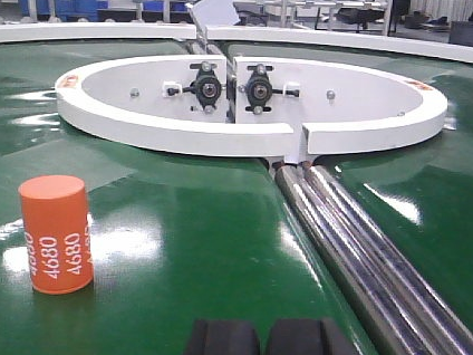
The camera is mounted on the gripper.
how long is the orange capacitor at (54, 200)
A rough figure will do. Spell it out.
Nine centimetres.
